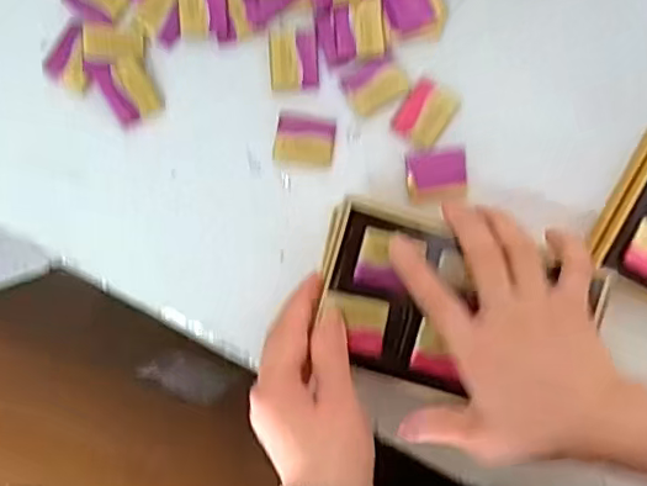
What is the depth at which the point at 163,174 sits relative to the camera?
483 millimetres

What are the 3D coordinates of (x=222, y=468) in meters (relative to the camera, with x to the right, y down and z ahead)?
(-0.082, 0.184, 0.569)

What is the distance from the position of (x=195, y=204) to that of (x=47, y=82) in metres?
0.130

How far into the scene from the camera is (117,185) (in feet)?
1.588

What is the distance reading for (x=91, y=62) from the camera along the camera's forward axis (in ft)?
1.514

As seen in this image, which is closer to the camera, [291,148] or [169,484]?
[291,148]

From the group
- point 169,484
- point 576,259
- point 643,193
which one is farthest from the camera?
point 169,484

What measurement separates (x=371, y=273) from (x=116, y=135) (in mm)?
204

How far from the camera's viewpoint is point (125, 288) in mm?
490

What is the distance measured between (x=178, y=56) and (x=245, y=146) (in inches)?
2.98

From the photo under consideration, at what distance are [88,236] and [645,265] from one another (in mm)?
374

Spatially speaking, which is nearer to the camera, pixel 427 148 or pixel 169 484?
pixel 427 148

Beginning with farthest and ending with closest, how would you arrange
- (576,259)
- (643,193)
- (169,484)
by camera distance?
(169,484) → (643,193) → (576,259)

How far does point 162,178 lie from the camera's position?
483 mm

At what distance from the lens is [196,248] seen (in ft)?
1.604

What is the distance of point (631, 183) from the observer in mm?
457

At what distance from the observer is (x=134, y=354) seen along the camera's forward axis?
67.4 cm

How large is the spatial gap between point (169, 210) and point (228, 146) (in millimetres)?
61

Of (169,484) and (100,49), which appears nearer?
(100,49)

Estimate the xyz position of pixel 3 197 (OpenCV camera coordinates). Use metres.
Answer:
(-0.221, -0.031, 0.481)

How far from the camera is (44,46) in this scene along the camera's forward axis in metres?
0.472

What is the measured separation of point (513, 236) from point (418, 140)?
0.346ft

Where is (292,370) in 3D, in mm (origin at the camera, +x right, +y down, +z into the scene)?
(-18, 73, 398)
